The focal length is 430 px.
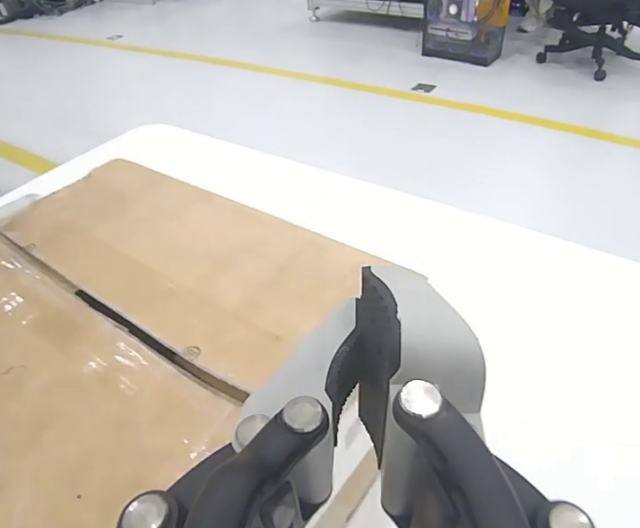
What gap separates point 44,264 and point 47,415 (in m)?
0.13

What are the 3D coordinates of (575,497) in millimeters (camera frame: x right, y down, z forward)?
(188, 175, 287)

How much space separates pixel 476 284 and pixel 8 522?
421 millimetres

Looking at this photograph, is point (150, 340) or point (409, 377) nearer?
point (409, 377)

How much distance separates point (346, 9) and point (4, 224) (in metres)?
3.96

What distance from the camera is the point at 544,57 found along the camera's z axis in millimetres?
2597

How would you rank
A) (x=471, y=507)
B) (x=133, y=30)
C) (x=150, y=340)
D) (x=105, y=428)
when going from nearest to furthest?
(x=471, y=507) → (x=105, y=428) → (x=150, y=340) → (x=133, y=30)

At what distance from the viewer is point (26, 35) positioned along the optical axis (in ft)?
13.17

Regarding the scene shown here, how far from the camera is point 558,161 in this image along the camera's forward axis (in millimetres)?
1781

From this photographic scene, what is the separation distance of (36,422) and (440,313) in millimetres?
205

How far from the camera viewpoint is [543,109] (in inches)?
84.90

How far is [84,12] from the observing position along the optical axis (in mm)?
4520

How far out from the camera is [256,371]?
0.21m

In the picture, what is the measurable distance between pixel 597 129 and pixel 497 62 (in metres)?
0.95

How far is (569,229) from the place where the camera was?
1450 mm

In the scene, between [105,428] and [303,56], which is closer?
[105,428]

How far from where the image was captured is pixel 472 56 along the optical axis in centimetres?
269.1

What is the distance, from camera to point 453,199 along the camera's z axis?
1637 mm

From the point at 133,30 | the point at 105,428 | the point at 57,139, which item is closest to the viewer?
the point at 105,428

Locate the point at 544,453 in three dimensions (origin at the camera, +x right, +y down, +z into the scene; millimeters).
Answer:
(176, 153, 315)

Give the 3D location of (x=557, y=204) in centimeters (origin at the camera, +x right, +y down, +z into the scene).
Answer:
(88.1, -22.2, 156.3)

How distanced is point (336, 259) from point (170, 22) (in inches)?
169.96
